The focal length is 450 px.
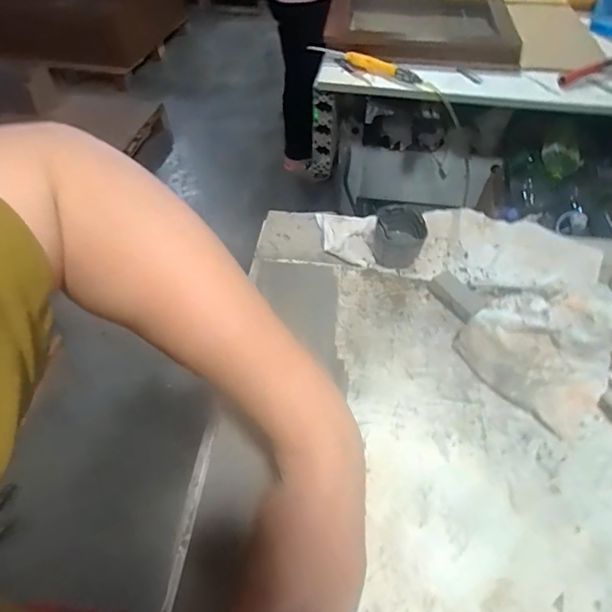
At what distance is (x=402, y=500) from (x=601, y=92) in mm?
1086

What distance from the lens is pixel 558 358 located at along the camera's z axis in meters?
0.475

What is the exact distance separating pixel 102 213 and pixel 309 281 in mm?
200

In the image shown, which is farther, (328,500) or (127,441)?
(127,441)

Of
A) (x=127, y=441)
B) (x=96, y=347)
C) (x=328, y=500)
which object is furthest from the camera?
(x=96, y=347)

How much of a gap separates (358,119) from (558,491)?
130.3 centimetres

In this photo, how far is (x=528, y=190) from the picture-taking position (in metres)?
1.358

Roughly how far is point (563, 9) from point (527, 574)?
5.006 feet

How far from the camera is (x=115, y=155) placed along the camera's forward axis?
0.783 ft

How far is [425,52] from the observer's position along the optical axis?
1.136m

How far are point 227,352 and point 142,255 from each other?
6.3 centimetres

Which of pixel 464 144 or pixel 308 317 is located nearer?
pixel 308 317

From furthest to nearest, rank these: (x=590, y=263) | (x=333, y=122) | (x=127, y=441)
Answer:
(x=127, y=441) > (x=333, y=122) > (x=590, y=263)

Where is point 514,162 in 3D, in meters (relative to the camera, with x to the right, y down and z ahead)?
(0.613, -0.421, 1.329)

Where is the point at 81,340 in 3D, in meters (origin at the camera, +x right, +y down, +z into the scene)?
(-0.878, 0.136, 1.768)

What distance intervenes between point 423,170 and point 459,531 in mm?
1351

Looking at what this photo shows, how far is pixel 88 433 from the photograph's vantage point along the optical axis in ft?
4.314

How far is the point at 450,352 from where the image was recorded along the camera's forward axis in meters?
0.540

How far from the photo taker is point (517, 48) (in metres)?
1.119

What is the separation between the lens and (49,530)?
3.660 feet

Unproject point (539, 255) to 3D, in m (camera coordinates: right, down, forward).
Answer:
(0.330, -0.071, 0.637)

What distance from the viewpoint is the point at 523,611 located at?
0.379 metres

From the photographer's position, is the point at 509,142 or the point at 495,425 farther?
the point at 509,142
